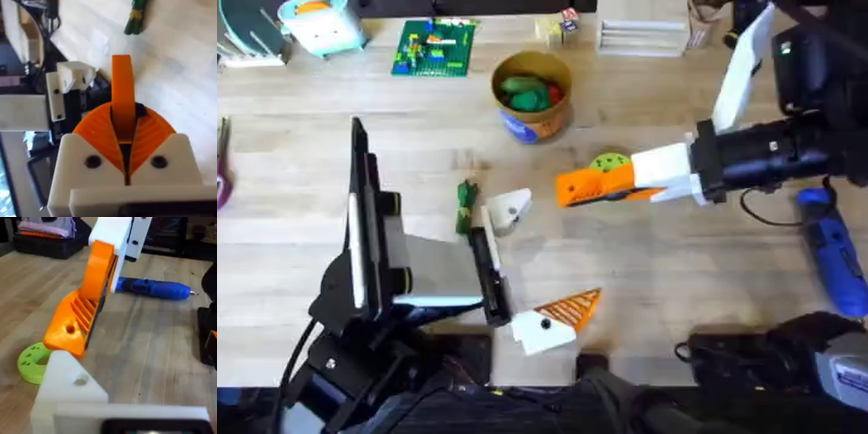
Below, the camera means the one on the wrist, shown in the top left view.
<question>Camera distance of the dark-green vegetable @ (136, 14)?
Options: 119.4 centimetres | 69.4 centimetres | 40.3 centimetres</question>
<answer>40.3 centimetres</answer>
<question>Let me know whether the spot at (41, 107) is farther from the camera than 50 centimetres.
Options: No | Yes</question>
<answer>No</answer>
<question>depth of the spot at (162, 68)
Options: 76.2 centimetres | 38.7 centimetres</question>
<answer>38.7 centimetres</answer>
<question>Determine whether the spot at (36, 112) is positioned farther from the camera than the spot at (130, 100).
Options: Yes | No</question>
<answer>Yes</answer>
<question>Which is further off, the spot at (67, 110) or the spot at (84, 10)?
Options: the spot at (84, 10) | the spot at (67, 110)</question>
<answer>the spot at (84, 10)</answer>
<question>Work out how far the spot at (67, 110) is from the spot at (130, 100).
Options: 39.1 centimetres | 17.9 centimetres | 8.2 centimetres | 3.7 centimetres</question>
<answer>17.9 centimetres</answer>
